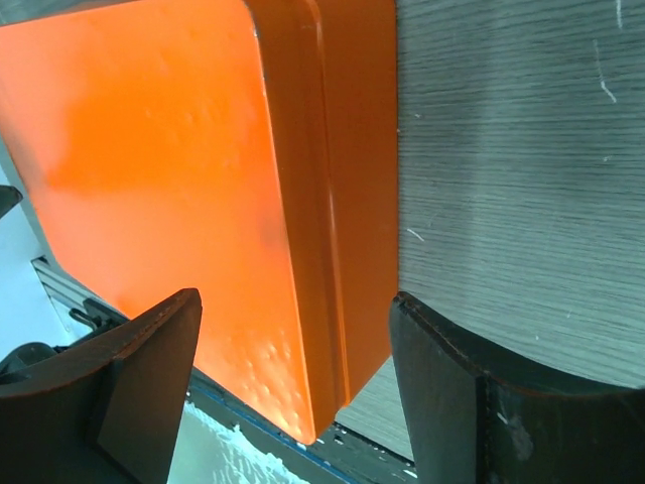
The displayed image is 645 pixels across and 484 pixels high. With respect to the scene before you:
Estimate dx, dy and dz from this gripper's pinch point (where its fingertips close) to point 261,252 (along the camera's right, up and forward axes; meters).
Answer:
(-0.012, 0.016, 0.015)

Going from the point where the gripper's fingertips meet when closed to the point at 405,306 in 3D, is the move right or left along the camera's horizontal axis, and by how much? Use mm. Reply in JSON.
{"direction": "right", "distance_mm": 35}

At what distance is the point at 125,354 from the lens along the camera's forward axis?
88mm

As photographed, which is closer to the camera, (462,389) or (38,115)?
(462,389)

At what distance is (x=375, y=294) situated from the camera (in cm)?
20.9

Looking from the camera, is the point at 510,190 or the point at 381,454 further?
the point at 381,454

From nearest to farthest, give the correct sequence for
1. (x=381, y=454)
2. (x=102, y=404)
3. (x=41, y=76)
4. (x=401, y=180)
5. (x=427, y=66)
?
(x=102, y=404)
(x=427, y=66)
(x=401, y=180)
(x=41, y=76)
(x=381, y=454)

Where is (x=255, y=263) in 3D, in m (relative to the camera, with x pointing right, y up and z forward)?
(-0.026, -0.008, 0.169)

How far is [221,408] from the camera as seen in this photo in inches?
18.37

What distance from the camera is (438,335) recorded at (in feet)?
0.34

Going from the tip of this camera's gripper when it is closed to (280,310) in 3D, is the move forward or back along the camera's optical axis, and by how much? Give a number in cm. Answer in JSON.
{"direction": "forward", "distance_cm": 2.3}

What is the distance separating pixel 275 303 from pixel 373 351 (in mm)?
72

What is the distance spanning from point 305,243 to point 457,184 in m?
0.07

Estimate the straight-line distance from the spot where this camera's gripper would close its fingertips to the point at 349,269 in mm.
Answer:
41

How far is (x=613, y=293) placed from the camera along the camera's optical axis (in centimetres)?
16.9

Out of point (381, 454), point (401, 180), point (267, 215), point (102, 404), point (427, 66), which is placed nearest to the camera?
point (102, 404)

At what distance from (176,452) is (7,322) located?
372 mm

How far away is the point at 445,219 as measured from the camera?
0.653ft

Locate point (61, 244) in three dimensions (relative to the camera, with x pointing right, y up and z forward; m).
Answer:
(-0.212, -0.002, 0.343)

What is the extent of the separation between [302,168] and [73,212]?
0.22 m

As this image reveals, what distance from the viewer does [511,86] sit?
0.522 feet

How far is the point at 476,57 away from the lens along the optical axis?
0.16 metres

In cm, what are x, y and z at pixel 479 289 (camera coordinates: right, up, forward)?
(7.2, -2.2, 20.4)

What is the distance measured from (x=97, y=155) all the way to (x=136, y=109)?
6.1cm

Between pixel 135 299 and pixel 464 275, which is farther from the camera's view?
pixel 135 299

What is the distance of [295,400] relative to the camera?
194mm

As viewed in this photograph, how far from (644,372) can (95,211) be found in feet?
0.94
